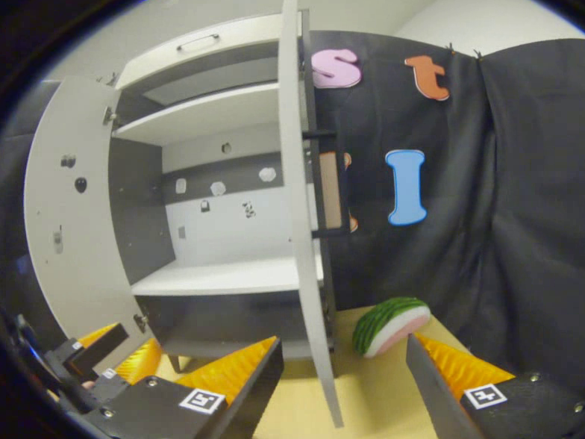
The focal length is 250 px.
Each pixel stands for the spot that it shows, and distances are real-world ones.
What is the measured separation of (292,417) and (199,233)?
650 millimetres

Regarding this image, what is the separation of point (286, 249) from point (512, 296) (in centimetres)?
86.3

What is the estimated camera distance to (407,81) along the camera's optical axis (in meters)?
0.647

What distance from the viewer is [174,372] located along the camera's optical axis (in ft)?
1.858

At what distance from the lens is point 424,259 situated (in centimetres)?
73.1

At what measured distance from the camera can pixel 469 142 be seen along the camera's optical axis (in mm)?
625

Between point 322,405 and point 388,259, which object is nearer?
point 322,405

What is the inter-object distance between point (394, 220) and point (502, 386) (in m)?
0.751

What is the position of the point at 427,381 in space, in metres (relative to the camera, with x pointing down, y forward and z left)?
(0.092, 0.077, -0.063)

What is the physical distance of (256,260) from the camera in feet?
2.076

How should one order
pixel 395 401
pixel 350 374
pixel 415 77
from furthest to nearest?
1. pixel 415 77
2. pixel 350 374
3. pixel 395 401

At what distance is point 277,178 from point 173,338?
2.136ft

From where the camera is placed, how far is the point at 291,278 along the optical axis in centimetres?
47.2

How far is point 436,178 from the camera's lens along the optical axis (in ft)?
2.301

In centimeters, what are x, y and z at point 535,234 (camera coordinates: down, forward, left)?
(3.0, 48.2, -80.4)

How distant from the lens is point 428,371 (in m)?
0.080

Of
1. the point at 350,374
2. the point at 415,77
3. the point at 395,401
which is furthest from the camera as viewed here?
the point at 415,77

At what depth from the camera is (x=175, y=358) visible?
56.9 centimetres

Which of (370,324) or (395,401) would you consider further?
(370,324)

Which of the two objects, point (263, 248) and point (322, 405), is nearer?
point (322, 405)

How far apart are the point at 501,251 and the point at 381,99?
76.2cm

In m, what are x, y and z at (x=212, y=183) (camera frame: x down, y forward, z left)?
(-0.132, 0.716, 0.256)

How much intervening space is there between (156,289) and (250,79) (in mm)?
720
